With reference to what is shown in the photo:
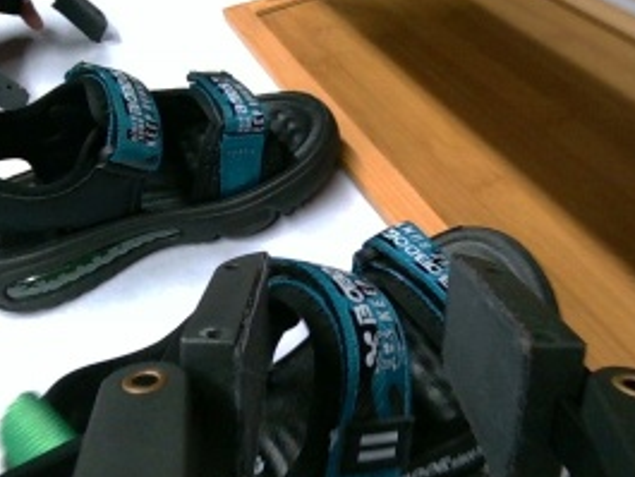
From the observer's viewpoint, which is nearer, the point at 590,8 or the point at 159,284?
the point at 159,284

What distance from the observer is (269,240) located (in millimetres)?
257

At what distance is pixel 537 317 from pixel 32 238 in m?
0.217

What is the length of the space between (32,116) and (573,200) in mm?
254

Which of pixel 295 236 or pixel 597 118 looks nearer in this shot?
pixel 295 236

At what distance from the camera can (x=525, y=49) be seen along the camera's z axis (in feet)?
1.118

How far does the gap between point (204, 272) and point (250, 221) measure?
32mm

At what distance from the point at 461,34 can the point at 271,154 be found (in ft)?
0.635

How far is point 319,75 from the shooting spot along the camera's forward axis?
1.120 feet

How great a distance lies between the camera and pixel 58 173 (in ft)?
0.821

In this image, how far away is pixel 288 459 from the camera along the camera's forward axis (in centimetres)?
12.6

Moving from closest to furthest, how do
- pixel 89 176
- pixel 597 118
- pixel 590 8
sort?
pixel 89 176, pixel 597 118, pixel 590 8

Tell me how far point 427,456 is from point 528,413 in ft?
0.241

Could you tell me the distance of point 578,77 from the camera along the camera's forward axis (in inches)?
12.40

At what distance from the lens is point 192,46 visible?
1.299 ft

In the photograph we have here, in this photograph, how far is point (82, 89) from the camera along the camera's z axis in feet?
0.729

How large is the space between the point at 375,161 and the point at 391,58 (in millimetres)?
108

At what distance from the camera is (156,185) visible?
24.3 cm

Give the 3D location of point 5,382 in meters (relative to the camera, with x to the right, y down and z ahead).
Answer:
(-0.133, 0.061, 0.216)

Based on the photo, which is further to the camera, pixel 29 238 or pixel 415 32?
pixel 415 32

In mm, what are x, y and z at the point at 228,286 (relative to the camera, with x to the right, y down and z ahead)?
(-15, 8, 87)

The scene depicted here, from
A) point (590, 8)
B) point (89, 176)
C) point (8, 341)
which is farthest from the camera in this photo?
point (590, 8)

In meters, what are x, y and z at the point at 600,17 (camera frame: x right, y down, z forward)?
(0.187, -0.146, 0.353)
